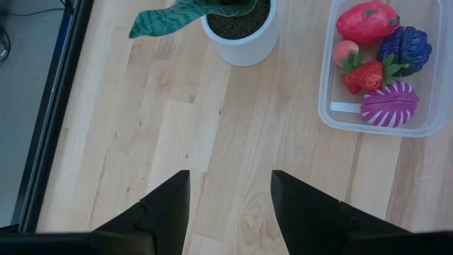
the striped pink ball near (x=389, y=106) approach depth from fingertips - 17.5 centimeters
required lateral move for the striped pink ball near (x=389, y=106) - Right
